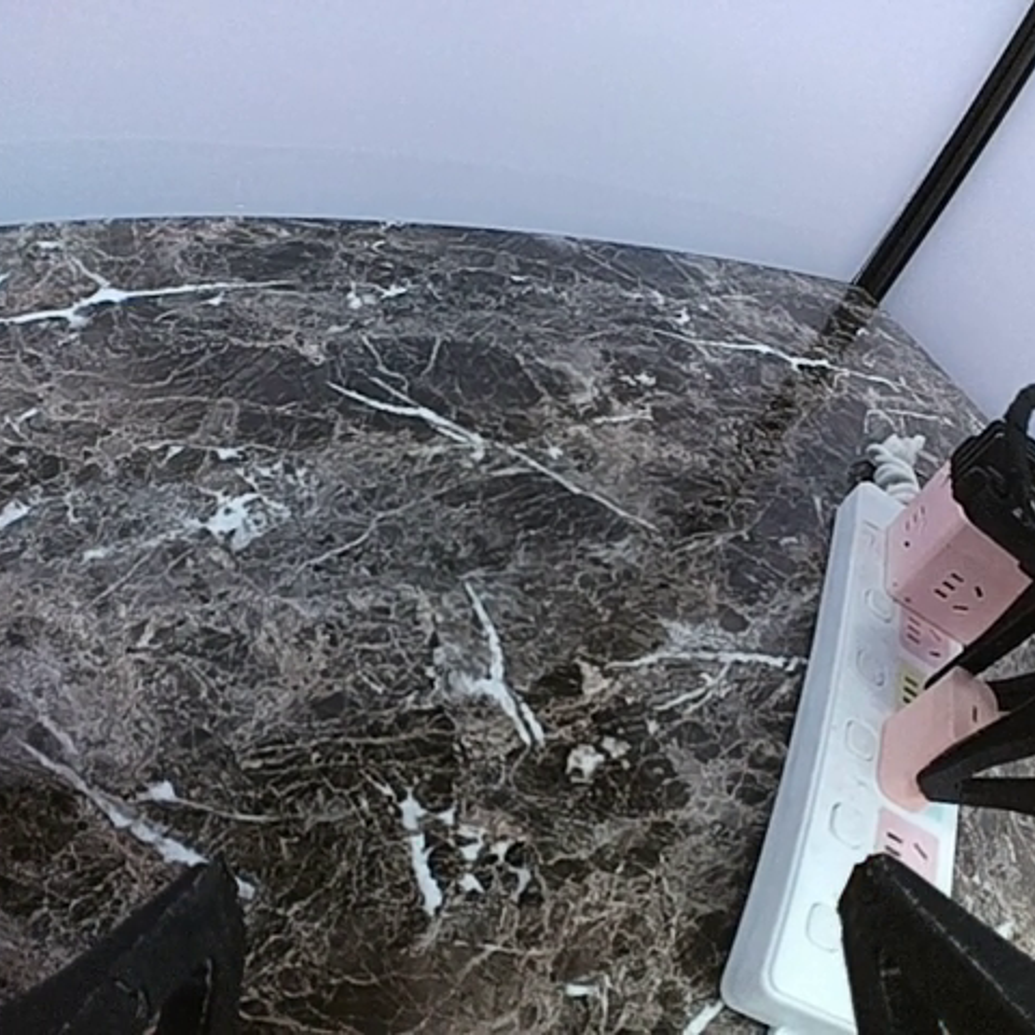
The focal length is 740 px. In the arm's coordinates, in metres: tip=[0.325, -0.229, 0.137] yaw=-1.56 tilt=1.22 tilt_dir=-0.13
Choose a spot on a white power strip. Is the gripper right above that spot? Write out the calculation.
White power strip: at (878, 652)
Where the gripper would land: (392, 1006)
Error right in the image ≈ 0.197 m
Error up in the image ≈ 0.146 m
Image right, in the arm's axes = (cos(yaw), sin(yaw)) = (cos(-1.56), sin(-1.56)) = (0.011, -1.000)
Image up, in the arm's axes = (-sin(yaw), cos(yaw)) = (1.000, 0.011)
Move = error right * image right + error up * image up = 0.197 * (0.011, -1.000) + 0.146 * (1.000, 0.011) = (0.148, -0.195) m
Target = tip + move = (0.325, -0.229) + (0.148, -0.195) = (0.473, -0.424) m
Distance to move = sqrt(0.148^2 + (-0.195)^2) = 0.245 m
Lined up (within 0.02 m)? 0.245 >= 0.02, so no
